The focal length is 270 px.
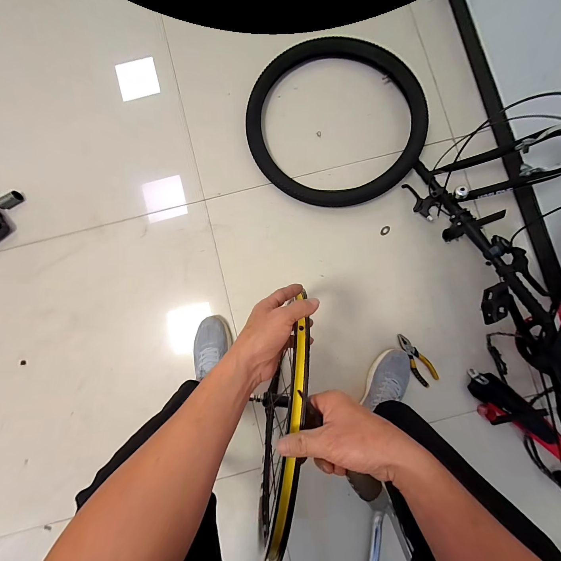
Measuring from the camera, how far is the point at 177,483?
240 millimetres

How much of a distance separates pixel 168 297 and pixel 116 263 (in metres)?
0.180

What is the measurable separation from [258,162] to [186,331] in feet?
1.806

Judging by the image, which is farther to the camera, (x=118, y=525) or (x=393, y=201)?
(x=393, y=201)

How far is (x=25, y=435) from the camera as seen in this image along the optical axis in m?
0.763

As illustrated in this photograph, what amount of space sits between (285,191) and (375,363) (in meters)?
0.560

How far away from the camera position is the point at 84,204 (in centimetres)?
79.1

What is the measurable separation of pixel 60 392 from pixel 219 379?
783mm

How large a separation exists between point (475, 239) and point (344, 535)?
917 mm

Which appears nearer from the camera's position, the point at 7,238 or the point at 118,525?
the point at 118,525

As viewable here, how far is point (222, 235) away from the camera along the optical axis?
2.673ft

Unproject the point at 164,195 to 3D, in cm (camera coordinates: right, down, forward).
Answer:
(-35.3, -25.9, 81.5)

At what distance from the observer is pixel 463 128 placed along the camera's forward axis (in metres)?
0.778

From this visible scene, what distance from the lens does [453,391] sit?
758mm

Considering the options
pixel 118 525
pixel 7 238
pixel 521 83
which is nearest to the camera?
pixel 118 525

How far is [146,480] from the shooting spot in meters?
0.233

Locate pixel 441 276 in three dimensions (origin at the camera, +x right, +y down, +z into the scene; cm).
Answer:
(48.1, -1.2, 79.6)

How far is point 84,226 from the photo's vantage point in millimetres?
799

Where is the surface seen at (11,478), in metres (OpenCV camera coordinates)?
(-0.752, 0.553, 0.747)

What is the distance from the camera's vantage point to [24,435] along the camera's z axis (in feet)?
2.501

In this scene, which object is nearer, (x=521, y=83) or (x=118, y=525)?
(x=118, y=525)

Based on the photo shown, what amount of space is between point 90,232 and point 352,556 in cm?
120.4

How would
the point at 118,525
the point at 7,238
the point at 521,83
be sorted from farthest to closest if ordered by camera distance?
the point at 7,238 > the point at 521,83 > the point at 118,525
